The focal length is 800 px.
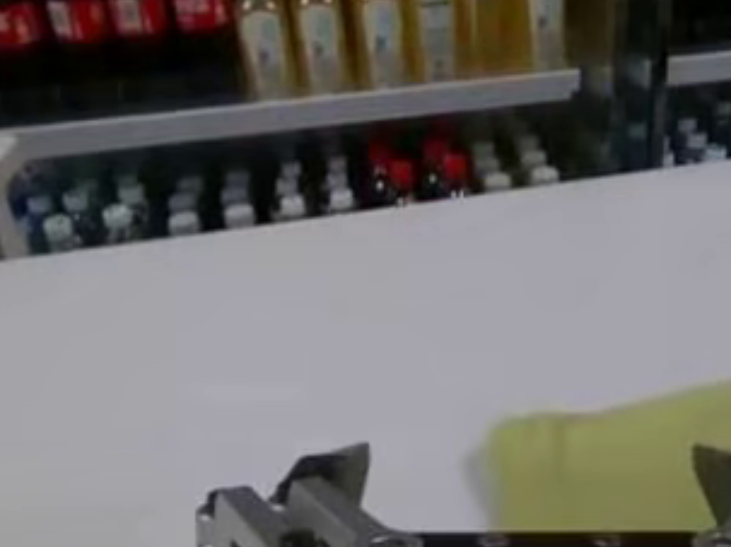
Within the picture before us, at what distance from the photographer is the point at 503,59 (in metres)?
1.053

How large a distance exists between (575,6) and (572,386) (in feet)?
2.561

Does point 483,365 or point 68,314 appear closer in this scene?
point 483,365

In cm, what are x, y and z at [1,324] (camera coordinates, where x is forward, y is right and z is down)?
(48.8, -20.4, 2.9)

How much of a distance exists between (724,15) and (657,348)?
2.779 ft

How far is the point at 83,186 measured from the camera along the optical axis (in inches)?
47.43

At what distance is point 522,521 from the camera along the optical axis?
0.307 meters

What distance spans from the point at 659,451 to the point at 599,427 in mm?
29

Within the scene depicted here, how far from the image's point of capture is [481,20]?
1.030m

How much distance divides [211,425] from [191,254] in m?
0.174

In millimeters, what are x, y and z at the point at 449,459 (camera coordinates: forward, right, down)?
(346, 38, 81)

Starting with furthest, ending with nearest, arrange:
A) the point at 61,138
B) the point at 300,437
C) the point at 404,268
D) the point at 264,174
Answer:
the point at 264,174 > the point at 61,138 > the point at 404,268 > the point at 300,437

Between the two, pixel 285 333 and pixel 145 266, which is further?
pixel 145 266

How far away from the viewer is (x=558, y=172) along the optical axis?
1.165 metres

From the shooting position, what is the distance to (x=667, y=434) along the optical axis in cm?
33.6

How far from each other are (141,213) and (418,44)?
1.430ft

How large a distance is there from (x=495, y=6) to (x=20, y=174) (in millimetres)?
736

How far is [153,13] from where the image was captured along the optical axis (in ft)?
3.241

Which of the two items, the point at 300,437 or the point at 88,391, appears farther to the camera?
the point at 88,391

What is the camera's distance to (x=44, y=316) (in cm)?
49.0

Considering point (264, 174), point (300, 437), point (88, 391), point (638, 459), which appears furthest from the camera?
point (264, 174)

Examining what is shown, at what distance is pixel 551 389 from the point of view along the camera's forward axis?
1.234 ft

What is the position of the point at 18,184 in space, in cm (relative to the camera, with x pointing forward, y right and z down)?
(124.1, -49.7, -13.0)
